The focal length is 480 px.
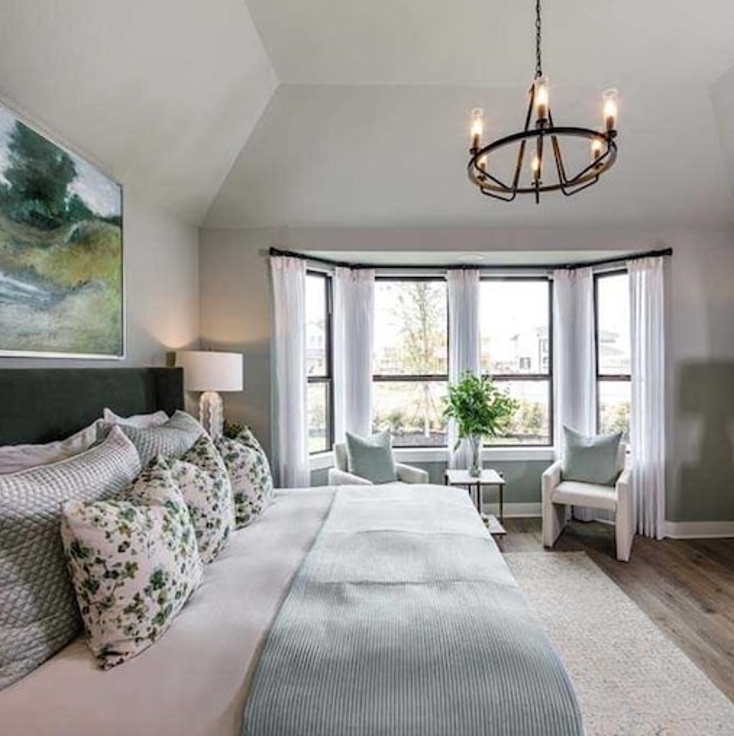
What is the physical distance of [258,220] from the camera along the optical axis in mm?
4021

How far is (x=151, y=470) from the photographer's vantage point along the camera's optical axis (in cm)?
174

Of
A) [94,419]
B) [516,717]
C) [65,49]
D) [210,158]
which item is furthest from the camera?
[210,158]

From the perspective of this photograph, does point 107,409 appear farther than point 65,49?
Yes

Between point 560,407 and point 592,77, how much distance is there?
105 inches

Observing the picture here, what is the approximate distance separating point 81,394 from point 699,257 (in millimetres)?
4470

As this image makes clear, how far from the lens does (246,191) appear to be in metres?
3.80

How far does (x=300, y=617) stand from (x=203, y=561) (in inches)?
24.9

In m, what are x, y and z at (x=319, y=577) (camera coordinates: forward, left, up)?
(1.69, 0.16, -0.73)

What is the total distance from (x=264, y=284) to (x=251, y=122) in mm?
1220

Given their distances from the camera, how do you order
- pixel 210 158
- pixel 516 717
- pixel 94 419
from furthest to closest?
pixel 210 158
pixel 94 419
pixel 516 717

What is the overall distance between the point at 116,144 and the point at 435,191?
2134 mm

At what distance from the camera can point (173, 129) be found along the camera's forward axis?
2.92 meters

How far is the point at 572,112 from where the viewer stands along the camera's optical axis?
124 inches

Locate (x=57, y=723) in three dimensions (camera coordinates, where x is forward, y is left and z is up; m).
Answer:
(1.12, 0.68, -0.78)

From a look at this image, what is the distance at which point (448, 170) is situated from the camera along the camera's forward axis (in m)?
3.57

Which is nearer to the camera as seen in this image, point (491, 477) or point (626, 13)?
point (626, 13)

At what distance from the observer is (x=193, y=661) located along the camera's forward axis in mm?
1277

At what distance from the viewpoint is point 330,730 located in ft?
3.47

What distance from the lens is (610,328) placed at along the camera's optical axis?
4.35 m

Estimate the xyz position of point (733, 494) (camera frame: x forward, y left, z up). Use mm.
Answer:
(3794, -3058, -1057)

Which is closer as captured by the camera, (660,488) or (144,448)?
(144,448)

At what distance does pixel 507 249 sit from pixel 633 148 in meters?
1.13
